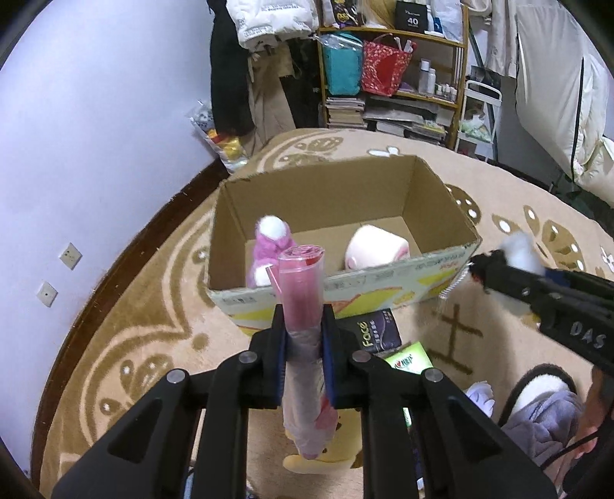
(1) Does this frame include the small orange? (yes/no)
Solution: no
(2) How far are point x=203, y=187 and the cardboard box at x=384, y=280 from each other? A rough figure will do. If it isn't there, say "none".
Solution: Measured point to point, point x=203, y=187 and the cardboard box at x=384, y=280 are 126 centimetres apart.
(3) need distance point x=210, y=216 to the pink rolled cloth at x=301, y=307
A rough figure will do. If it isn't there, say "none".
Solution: Going straight from point x=210, y=216 to the pink rolled cloth at x=301, y=307 covers 35 centimetres.
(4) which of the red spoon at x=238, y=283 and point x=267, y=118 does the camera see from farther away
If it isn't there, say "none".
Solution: none
